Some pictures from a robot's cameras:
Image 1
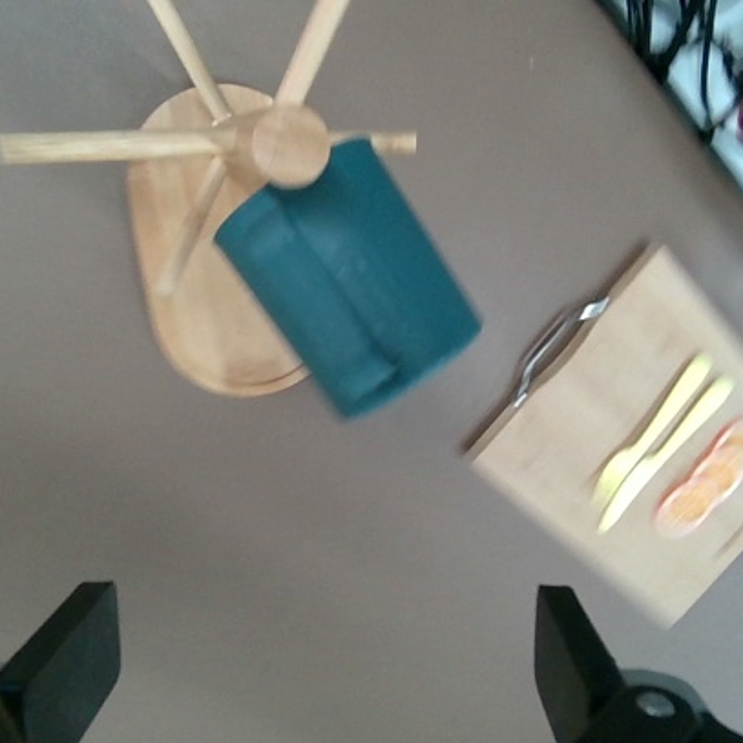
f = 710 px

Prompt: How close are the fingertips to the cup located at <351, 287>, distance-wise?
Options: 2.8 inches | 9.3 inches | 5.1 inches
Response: 5.1 inches

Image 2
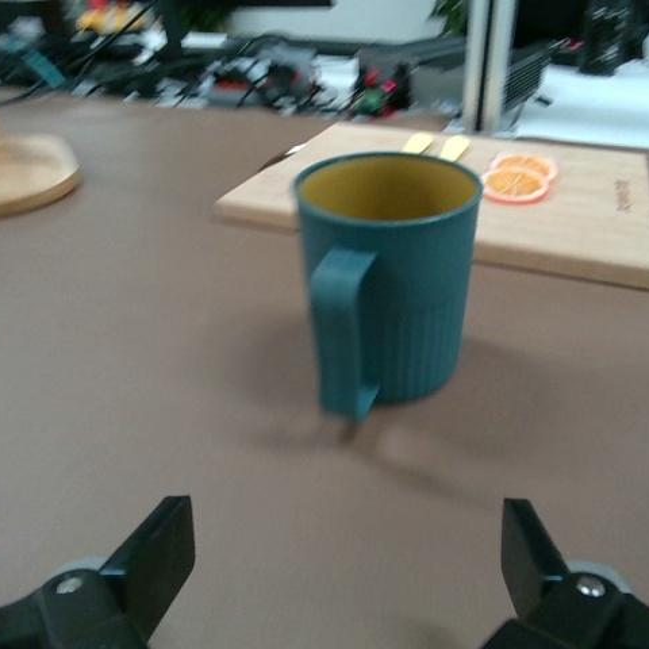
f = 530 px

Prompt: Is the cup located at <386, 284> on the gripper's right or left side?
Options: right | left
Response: right

